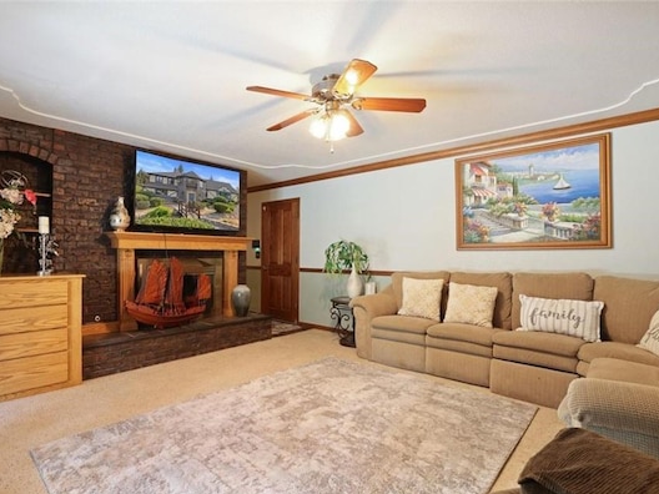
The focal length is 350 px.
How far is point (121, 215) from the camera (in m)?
3.89
